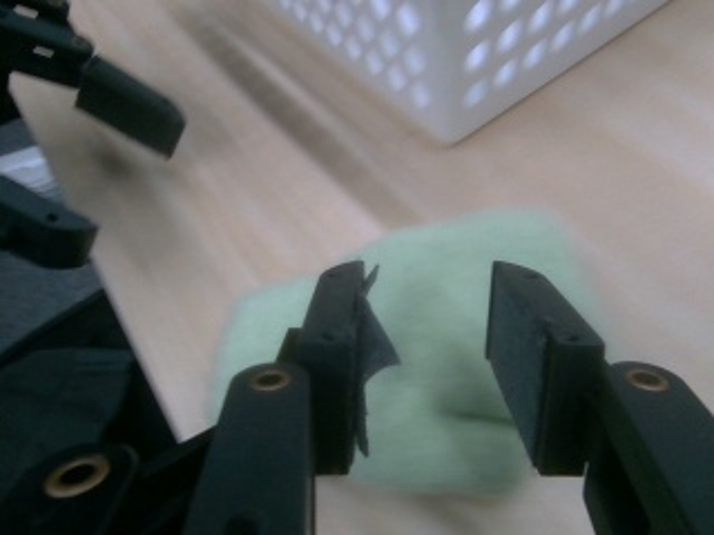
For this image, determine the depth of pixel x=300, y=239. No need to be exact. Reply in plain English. The camera is 7 inches from pixel x=300, y=239.
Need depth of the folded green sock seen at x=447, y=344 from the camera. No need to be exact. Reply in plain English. 6 inches, roughly.
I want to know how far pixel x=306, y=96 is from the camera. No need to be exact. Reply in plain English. Its depth is about 9 inches.
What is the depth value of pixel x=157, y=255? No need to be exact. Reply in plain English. Looks like 8 inches.
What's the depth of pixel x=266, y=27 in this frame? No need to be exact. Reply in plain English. Maybe 10 inches.
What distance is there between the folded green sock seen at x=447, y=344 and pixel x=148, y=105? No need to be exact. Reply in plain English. I'd say 6 inches.
